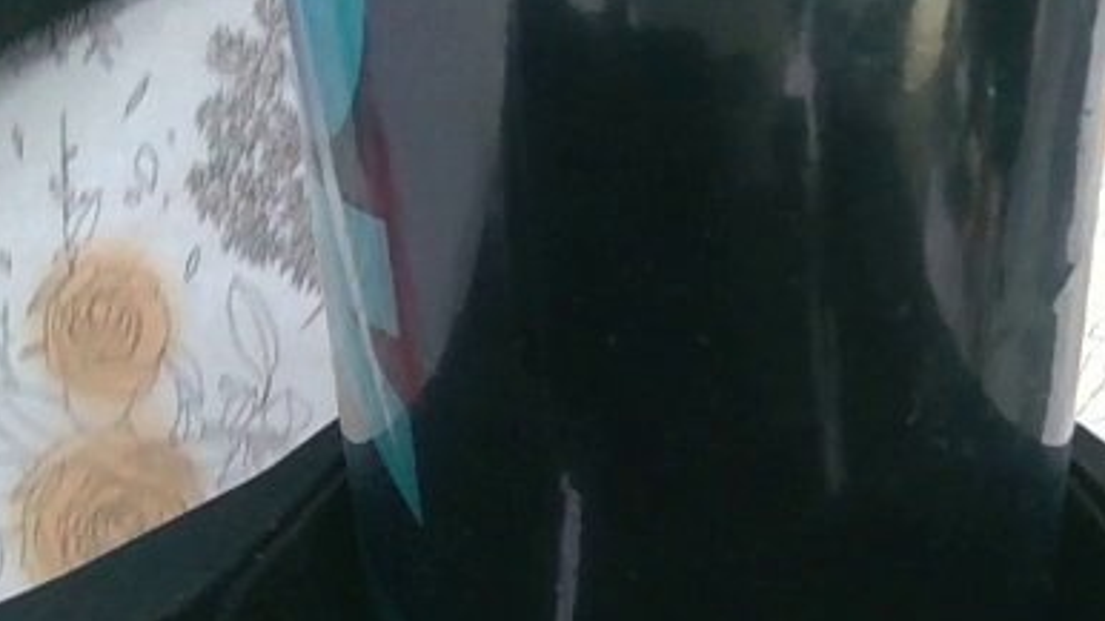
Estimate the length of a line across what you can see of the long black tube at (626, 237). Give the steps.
Physical size ≈ 5.5 cm
Edge pixels: (324, 237), (1089, 237)
Size in the image = 1089 - 324 = 765 px
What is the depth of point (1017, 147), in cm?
8.0
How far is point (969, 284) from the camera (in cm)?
8.1
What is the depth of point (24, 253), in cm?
25.1
